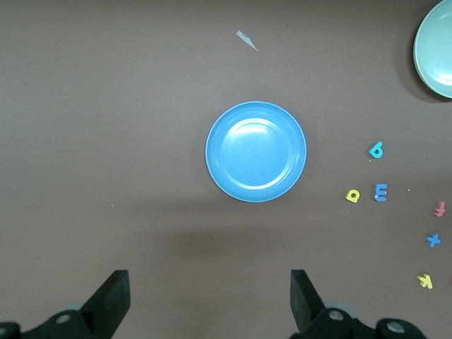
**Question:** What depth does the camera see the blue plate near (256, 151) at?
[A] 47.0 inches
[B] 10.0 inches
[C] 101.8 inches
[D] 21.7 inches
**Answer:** D

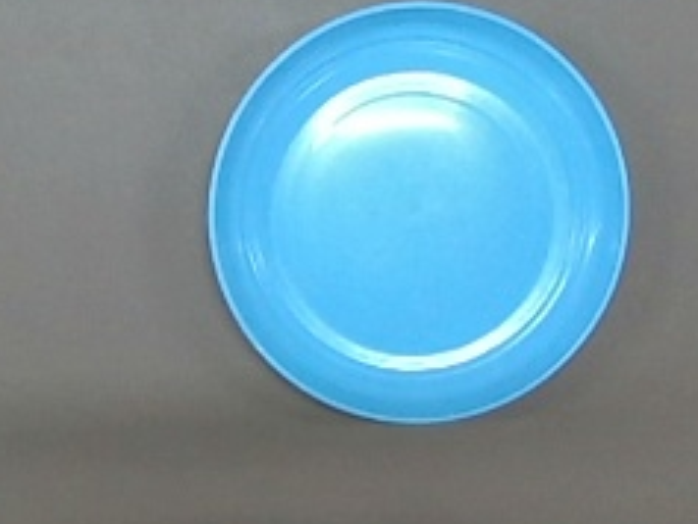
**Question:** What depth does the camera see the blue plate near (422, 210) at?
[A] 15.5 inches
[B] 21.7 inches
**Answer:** B

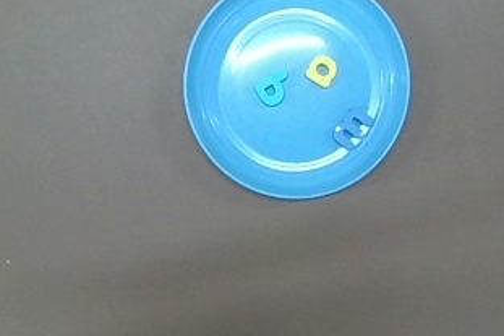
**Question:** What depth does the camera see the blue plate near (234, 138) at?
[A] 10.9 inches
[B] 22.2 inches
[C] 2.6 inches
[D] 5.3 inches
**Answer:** B

